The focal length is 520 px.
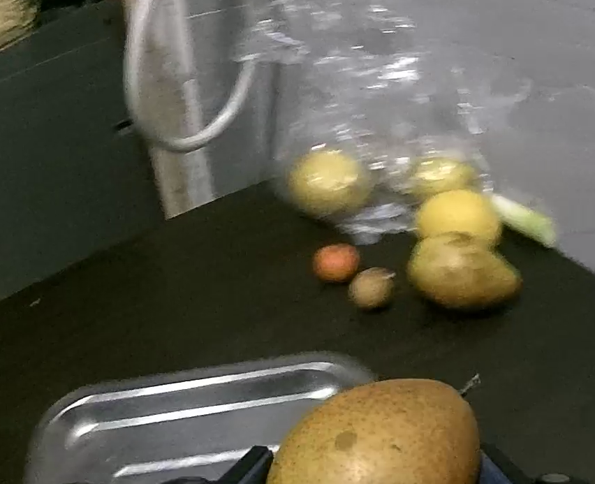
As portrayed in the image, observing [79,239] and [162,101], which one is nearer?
[162,101]

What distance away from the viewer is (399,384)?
0.142 meters

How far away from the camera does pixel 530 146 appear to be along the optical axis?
38.2 centimetres

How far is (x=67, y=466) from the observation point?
0.862 ft

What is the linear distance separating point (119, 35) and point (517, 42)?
850mm

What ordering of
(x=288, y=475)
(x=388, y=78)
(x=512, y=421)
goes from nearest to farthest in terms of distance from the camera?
(x=288, y=475), (x=512, y=421), (x=388, y=78)

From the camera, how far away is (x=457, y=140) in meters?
0.395

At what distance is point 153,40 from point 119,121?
1.447ft

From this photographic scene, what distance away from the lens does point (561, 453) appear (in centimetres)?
23.9

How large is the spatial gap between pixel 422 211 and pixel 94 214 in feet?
2.947

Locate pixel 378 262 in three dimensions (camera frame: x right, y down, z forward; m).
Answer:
(0.062, 0.015, 0.391)

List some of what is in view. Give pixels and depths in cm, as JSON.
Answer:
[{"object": "metal tray", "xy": [172, 405], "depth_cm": 28.7}, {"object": "large brown speckled pear", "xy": [373, 478], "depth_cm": 11.3}]

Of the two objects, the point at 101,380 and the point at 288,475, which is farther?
the point at 101,380

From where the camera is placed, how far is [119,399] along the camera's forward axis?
0.937 ft

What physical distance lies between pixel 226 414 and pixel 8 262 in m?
0.940

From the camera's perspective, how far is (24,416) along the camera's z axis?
29.6 centimetres

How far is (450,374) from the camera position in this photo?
0.296 m

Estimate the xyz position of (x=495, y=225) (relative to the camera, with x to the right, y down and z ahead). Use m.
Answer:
(0.140, -0.014, 0.351)
